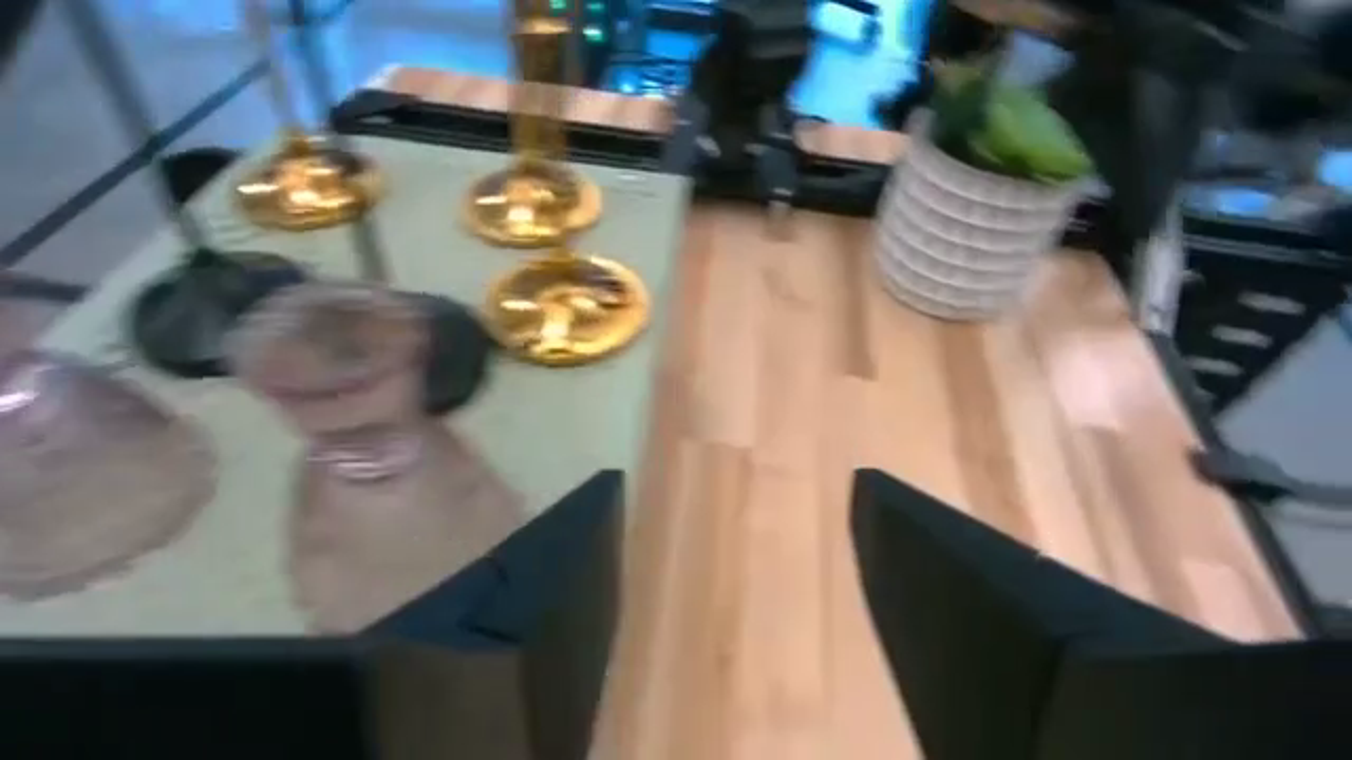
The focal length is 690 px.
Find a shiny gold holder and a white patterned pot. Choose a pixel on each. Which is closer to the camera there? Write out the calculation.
Shiny gold holder: pixel (571, 307), depth ~ 28.0 cm
White patterned pot: pixel (968, 220), depth ~ 49.4 cm
Depths: 28.0 < 49.4
Closer: shiny gold holder
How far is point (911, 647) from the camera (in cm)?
8.5
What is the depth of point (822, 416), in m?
0.475
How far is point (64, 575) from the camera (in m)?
0.200
